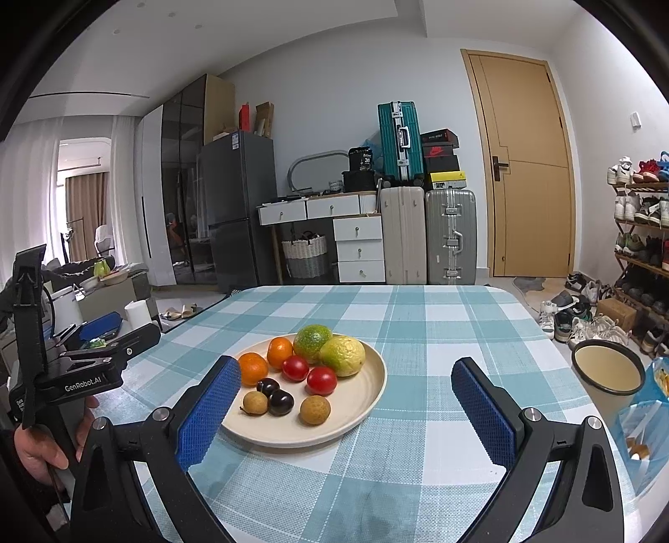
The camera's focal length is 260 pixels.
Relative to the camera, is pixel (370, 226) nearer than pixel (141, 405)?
no
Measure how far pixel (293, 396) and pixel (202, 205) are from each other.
2.65 m
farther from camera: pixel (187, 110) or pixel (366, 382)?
pixel (187, 110)
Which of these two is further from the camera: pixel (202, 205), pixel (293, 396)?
pixel (202, 205)
